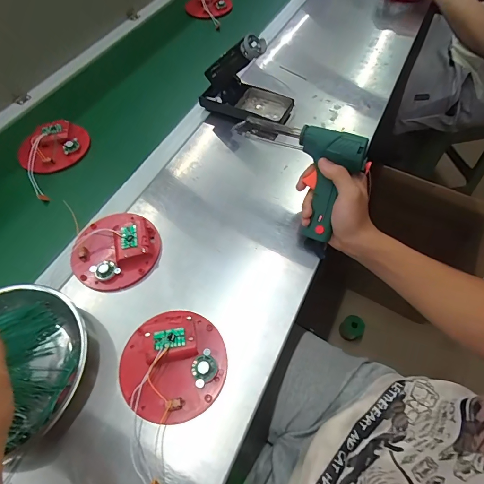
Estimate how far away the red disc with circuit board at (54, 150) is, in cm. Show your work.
Endpoints: (18, 162), (88, 133)
True span ≈ 13.7 cm
Span in pixels = √((88 − 18)² + (162 − 133)²) = 76 px
Focal length ≈ 320 px
Depth = focal length × true span ÷ span in pixels = 320 × 13.7 ÷ 76 = 57.7 cm
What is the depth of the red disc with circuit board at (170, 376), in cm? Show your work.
Endpoints: (175, 310), (175, 424)
True span ≈ 13.2 cm
Span in pixels = 424 − 310 = 114 px
Depth = focal length × true span ÷ span in pixels = 320 × 13.2 ÷ 114 = 37.1 cm
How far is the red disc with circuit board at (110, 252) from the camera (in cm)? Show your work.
Endpoints: (71, 252), (161, 252)
True span ≈ 12.7 cm
Span in pixels = 161 − 71 = 90 px
Depth = focal length × true span ÷ span in pixels = 320 × 12.7 ÷ 90 = 45.2 cm
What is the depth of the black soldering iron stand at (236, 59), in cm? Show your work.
Endpoints: (199, 99), (294, 100)
True span ≈ 17.0 cm
Span in pixels = √((294 − 199)² + (100 − 99)²) = 95 px
Depth = focal length × true span ÷ span in pixels = 320 × 17.0 ÷ 95 = 57.3 cm
